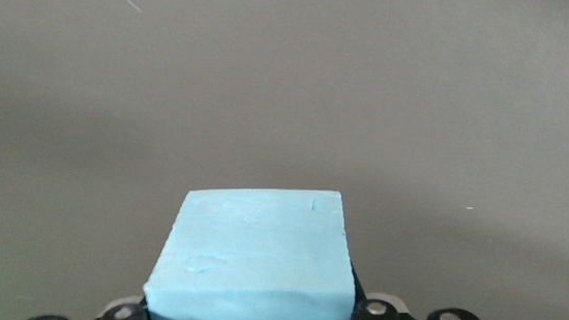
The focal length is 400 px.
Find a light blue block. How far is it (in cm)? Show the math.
Pixel: (248, 289)
Endpoints: (145, 286), (353, 286)
Size in pixels = 353 - 145 = 208 px
Real size ≈ 5.8 cm
Depth = focal length · real size / size in pixels = 400 · 5.8 / 208 = 11.2 cm
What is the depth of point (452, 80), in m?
0.424
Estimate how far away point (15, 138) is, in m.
0.432
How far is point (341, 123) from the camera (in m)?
0.434
